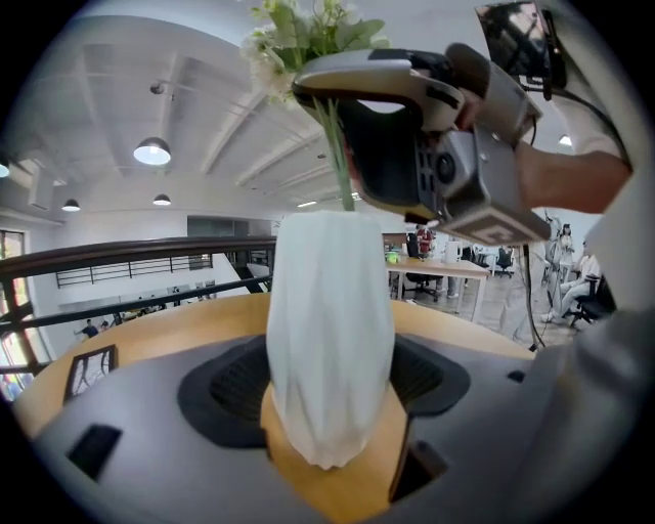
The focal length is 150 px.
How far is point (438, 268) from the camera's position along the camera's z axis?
1.185 metres

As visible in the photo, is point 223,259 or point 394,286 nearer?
point 394,286

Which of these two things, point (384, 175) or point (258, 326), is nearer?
point (384, 175)

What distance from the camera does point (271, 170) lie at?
4.430 meters

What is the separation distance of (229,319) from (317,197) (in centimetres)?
626.7

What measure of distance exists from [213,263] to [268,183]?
3.640 meters

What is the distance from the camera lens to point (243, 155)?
3.602 meters

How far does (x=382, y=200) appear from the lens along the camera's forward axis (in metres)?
0.104

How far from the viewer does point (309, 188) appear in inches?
226.26

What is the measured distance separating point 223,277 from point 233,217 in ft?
8.214

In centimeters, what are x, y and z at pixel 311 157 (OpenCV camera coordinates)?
(-44.1, -292.8, 380.0)

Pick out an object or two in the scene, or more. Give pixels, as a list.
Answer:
- white faceted vase (330,339)
- stems (337,155)

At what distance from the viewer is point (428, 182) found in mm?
86

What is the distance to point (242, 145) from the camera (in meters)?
3.182

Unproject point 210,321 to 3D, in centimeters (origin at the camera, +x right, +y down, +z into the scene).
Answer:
(-30.6, 15.6, 33.2)

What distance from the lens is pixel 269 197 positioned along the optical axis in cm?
634.1

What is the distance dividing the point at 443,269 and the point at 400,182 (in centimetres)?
142.7

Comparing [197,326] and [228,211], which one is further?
[228,211]
